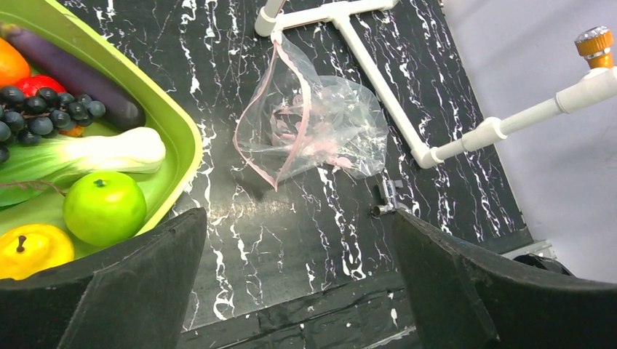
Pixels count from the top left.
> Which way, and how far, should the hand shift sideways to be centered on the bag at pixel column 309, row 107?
Right by 11 mm.
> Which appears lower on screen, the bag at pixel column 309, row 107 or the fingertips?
The fingertips.
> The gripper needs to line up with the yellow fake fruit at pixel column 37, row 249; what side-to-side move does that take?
Left by 245 mm.
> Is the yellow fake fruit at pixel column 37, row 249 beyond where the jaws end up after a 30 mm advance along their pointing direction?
Yes.
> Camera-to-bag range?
397 mm.
